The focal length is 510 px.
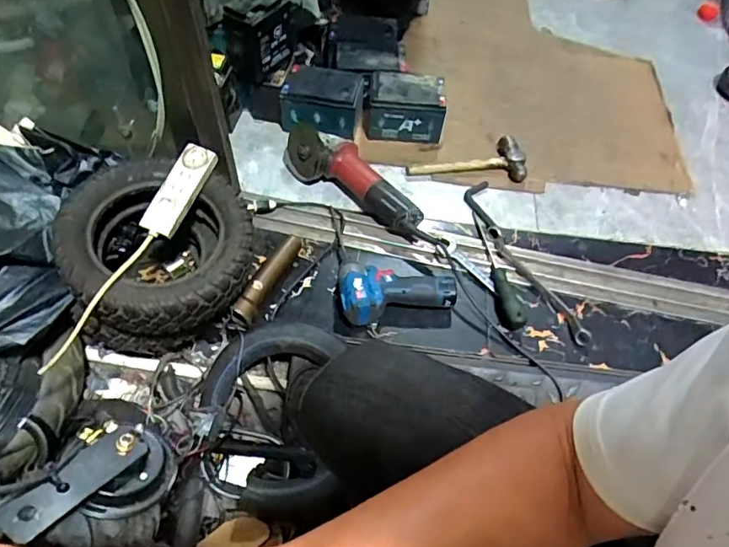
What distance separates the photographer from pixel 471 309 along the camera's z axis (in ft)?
2.767

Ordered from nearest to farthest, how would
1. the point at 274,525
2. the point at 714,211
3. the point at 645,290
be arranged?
the point at 274,525
the point at 645,290
the point at 714,211

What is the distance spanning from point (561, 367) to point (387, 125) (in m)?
0.572

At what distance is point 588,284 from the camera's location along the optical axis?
88.7 cm

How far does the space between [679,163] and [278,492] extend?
3.342 feet

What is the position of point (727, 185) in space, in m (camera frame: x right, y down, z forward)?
(0.761, -0.185, 1.064)

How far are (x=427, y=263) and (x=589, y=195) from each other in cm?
38.3

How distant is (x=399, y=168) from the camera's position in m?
1.013

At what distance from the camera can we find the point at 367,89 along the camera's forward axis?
1.035 m

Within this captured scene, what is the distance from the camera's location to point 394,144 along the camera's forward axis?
1068 mm

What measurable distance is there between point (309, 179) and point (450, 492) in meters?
0.756

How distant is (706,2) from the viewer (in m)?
1.441

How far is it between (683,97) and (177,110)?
1109 mm

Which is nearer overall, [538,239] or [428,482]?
[428,482]

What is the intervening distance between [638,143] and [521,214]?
0.317 m

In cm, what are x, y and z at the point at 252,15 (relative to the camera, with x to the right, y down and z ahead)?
(-19.7, -45.3, 89.1)

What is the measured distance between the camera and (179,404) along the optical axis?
0.782 meters

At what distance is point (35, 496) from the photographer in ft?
0.882

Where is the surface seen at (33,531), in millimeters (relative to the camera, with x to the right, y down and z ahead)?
(-169, 131, 258)

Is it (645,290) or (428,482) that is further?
(645,290)

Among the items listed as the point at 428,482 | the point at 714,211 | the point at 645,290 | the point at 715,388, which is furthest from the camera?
the point at 714,211

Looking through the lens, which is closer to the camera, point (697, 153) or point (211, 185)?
point (211, 185)

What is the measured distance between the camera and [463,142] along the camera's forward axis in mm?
1097
